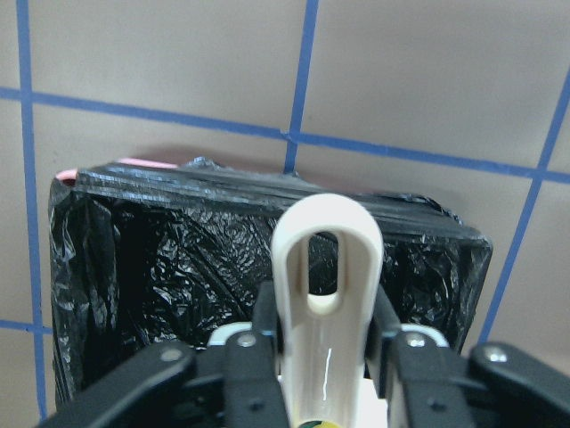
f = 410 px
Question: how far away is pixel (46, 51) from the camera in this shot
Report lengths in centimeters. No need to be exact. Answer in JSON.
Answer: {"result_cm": 38}

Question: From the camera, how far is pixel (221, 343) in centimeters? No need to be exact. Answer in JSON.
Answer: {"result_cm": 11}

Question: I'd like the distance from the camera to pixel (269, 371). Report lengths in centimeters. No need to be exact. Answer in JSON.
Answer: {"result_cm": 9}

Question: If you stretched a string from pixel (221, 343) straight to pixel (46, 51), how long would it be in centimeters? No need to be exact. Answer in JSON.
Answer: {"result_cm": 38}

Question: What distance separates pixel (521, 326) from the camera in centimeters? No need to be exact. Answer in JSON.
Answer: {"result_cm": 47}

